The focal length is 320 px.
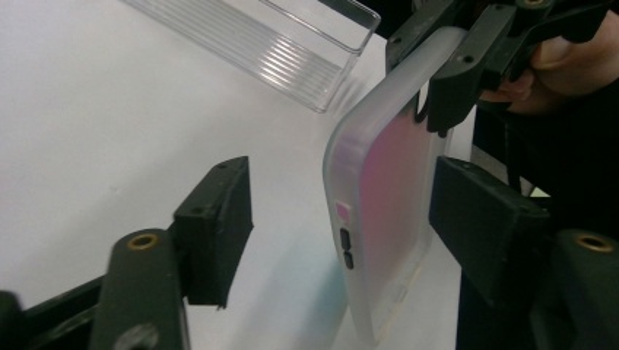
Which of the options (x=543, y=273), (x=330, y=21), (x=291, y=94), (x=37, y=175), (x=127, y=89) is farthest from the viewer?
(x=330, y=21)

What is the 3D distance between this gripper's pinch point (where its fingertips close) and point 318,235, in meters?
0.13

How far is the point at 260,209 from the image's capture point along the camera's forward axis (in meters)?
0.23

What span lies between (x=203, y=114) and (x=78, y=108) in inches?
3.36

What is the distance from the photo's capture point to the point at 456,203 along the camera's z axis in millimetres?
91

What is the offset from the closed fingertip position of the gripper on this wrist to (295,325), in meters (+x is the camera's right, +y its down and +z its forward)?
(-0.018, 0.088, 0.077)

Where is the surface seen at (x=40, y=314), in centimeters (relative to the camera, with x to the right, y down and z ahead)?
(-4.9, 2.5, 5.7)

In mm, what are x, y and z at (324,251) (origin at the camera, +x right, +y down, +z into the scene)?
(11, 54, 226)

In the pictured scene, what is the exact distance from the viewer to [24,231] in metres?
0.17

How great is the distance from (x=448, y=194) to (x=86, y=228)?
0.19 m

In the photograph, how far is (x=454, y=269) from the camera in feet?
0.85

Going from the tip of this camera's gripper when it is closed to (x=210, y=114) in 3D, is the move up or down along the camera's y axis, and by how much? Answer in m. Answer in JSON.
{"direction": "up", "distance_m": 0.052}

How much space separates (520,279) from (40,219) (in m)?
0.22

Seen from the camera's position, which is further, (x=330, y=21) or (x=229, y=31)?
(x=330, y=21)

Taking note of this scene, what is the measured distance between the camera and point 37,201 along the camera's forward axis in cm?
17.9

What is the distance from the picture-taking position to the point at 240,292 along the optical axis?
0.19m

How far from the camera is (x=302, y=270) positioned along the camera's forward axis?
0.21 meters

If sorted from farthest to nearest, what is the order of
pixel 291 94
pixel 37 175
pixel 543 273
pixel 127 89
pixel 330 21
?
pixel 330 21 > pixel 291 94 > pixel 127 89 > pixel 37 175 > pixel 543 273

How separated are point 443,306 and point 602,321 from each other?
21.0cm

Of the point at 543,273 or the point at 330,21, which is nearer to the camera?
the point at 543,273

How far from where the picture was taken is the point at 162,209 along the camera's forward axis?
202mm

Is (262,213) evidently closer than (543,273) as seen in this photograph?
No

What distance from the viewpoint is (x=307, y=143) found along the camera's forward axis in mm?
282

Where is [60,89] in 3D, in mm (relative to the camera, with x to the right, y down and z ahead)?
(-179, -62, 226)

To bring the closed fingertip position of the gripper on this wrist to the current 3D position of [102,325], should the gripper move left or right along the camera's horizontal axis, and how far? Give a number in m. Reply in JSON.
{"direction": "left", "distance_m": 0.041}

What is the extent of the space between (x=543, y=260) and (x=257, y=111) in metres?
0.25

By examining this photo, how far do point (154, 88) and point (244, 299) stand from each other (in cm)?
18.3
